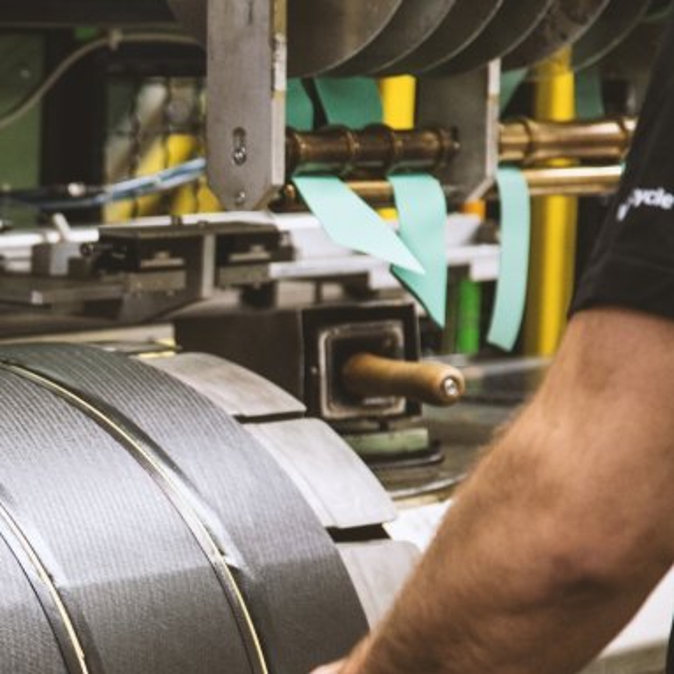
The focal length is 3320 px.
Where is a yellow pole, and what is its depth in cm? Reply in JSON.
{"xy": [553, 222], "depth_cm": 484.0}
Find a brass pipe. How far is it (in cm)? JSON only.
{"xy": [444, 146], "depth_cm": 380.0}
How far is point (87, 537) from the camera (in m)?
3.06
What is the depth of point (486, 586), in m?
2.46
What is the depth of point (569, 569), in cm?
242.4
